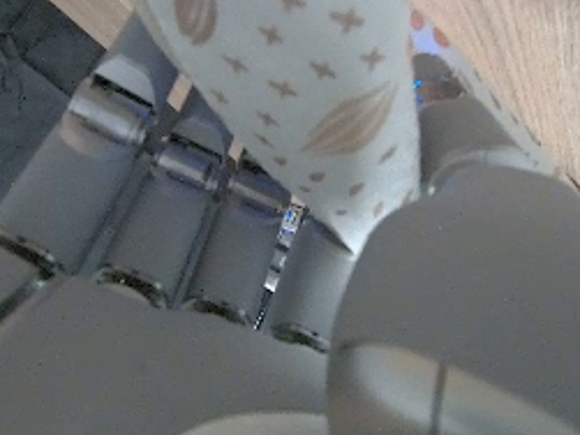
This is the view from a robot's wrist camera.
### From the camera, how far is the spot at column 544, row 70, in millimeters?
Somewhere near 302 mm.

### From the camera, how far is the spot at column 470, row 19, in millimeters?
Somewhere near 292 mm.

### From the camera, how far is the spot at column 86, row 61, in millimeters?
Somewhere near 757 mm.

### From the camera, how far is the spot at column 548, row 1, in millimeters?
Somewhere near 251 mm.

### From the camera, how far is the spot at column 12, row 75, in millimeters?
Somewhere near 701 mm.

